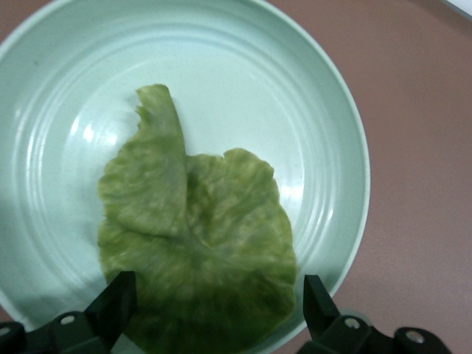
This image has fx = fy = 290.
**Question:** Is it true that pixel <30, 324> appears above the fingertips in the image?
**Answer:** no

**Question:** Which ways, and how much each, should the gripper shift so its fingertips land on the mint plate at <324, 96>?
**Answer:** 0.070 metres right, 0.117 metres up, 0.043 metres forward

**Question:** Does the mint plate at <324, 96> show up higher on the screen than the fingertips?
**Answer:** yes

